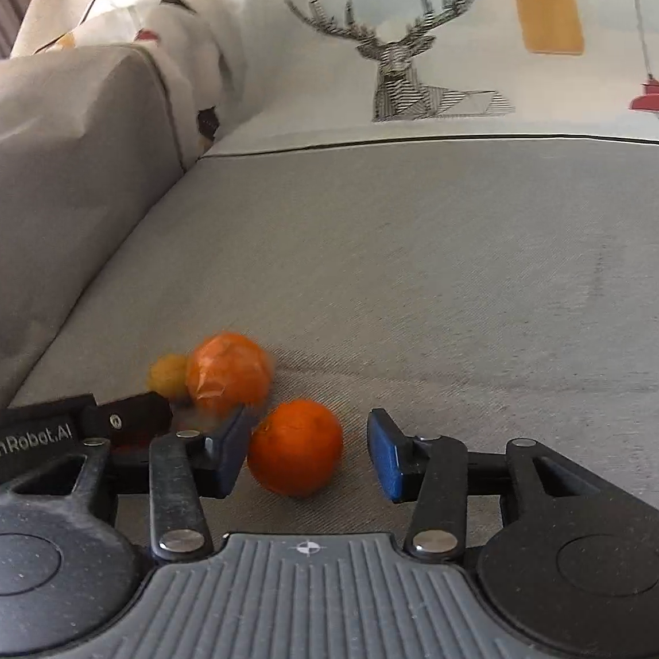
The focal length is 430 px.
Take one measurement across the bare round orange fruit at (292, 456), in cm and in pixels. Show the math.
Real size ≈ 3.3 cm
Endpoints: (278, 494), (315, 401)
Apparent size = √((315 - 278)² + (494 - 401)²) = 100 px
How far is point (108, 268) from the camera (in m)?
0.283
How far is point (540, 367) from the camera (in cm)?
16.7
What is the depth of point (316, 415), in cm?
13.3
